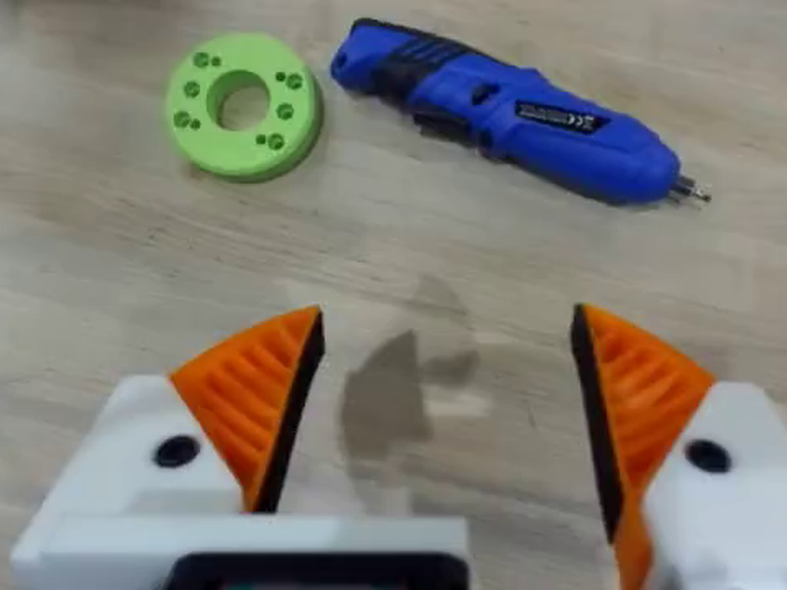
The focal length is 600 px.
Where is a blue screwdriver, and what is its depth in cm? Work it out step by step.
Position in the image: (505, 112)
Opposite edges: (342, 45), (695, 187)
Size in pixels = sqrt((695 - 342)^2 + (187 - 45)^2) = 380 px
True size: about 22.2 cm
Depth = focal length * true size / size in pixels = 600 * 22.2 / 380 = 35.1 cm
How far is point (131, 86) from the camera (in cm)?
37.4
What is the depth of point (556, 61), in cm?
37.2
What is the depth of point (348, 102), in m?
0.371
